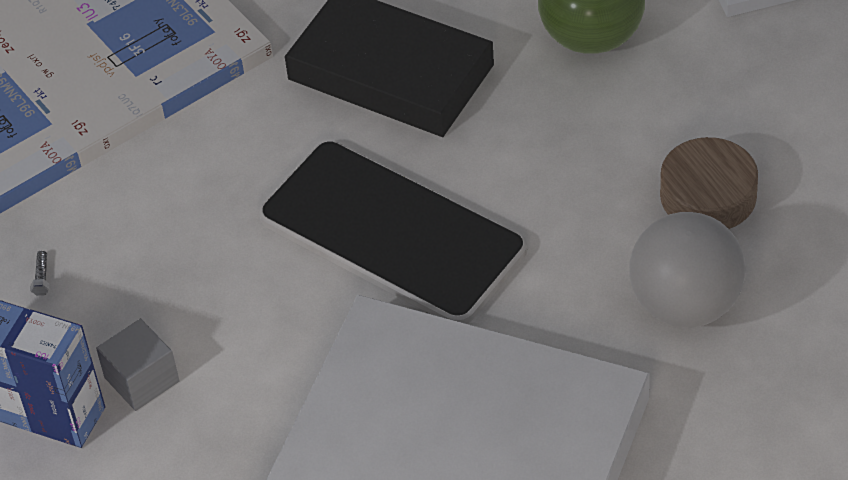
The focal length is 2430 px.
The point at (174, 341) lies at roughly one hundred thirty-two centimetres from the camera.
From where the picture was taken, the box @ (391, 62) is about one hundred forty-one centimetres away.
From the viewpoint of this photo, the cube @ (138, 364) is one hundred twenty-eight centimetres away.
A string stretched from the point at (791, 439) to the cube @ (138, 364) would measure thirty-four centimetres.
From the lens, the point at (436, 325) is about one hundred twenty-nine centimetres away.
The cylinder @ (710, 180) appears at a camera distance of one hundred thirty-four centimetres.
